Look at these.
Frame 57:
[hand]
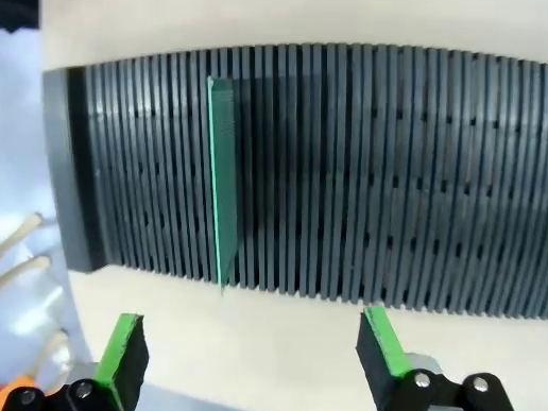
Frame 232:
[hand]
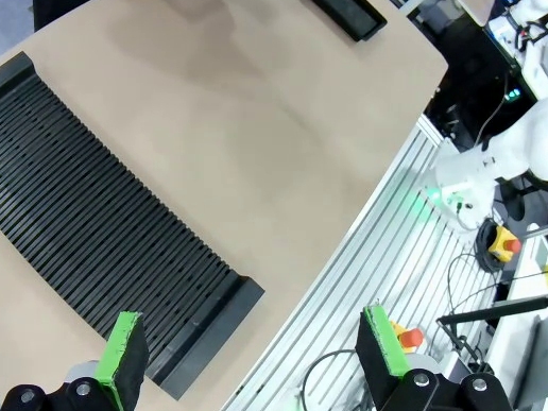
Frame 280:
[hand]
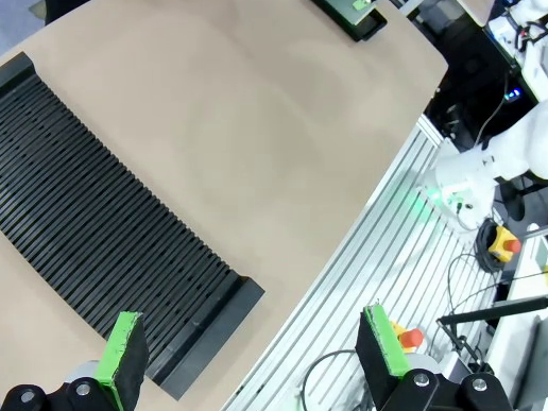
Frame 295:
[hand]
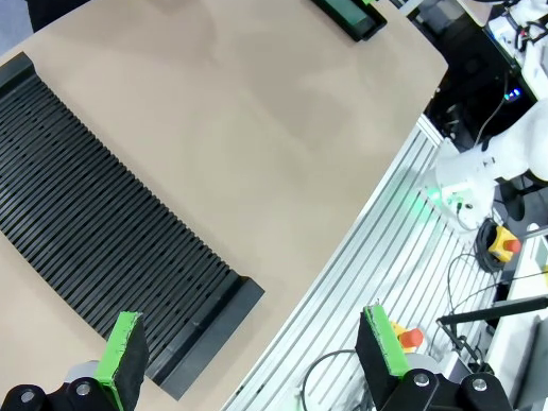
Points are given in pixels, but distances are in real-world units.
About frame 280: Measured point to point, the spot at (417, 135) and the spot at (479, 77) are 108 cm apart.
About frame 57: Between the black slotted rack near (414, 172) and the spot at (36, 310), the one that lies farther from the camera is the spot at (36, 310).
